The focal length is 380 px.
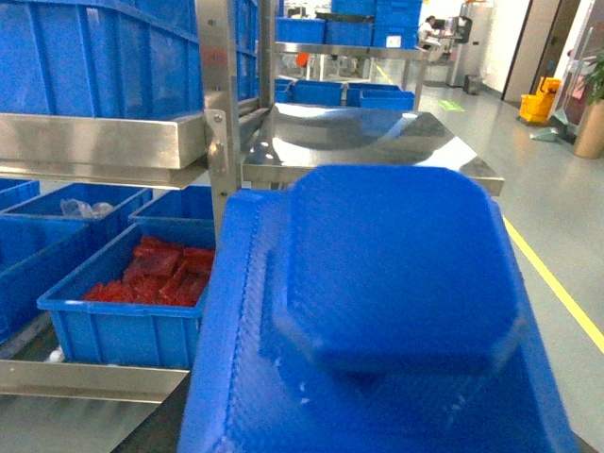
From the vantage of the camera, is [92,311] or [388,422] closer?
[388,422]

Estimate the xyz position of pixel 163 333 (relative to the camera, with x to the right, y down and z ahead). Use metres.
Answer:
(-0.318, 0.211, 0.821)

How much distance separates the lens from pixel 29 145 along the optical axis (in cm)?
55.5

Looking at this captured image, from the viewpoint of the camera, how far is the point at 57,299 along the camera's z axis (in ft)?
2.732

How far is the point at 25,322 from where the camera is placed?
0.954 m

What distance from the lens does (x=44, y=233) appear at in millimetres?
1186

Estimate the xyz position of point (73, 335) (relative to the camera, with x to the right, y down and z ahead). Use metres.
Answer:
(-0.521, 0.218, 0.830)

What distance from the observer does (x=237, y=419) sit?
0.061 metres

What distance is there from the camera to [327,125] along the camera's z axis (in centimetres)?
110.1

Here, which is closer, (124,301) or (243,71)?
(124,301)

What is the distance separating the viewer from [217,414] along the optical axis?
6.2 centimetres

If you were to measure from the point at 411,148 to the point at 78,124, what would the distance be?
2.327 feet

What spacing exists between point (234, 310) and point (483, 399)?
46 mm

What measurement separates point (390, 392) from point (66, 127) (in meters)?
0.629

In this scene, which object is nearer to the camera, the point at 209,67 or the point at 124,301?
the point at 209,67

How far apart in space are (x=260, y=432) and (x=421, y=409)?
2.6 cm

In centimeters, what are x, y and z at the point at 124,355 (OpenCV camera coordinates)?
(-41.8, 26.7, 85.0)

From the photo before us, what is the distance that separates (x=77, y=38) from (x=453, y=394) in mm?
631

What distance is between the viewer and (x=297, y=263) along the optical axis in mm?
64

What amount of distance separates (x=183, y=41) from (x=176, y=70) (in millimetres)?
71

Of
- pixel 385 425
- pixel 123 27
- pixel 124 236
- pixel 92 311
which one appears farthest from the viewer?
pixel 124 236

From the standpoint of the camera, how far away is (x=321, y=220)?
0.070 meters

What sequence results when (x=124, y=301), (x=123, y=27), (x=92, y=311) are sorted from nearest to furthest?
(x=123, y=27)
(x=92, y=311)
(x=124, y=301)
